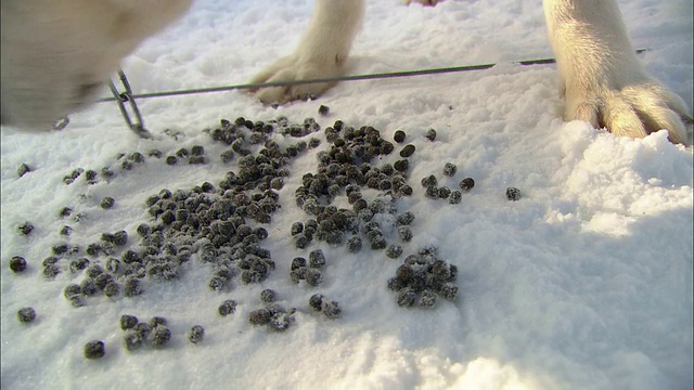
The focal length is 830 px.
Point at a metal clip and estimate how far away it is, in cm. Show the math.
Position in the image: (133, 106)
Endpoints: (118, 69), (144, 138)
Apparent span = sqrt((144 - 118)^2 + (138 - 69)^2) = 74 px
Real span ≈ 5.8 cm
Distance = focal length * real span / apparent span = 830 * 5.8 / 74 = 65.1 cm
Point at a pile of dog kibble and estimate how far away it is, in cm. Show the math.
Position in the image: (247, 215)
Endpoints: (13, 267), (516, 189)
Apparent span = sqrt((516 - 13)^2 + (267 - 189)^2) = 509 px
Real span ≈ 33.4 cm
Distance = focal length * real span / apparent span = 830 * 33.4 / 509 = 54.5 cm
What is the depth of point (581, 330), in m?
0.449
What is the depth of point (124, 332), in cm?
48.9
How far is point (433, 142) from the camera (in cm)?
59.1
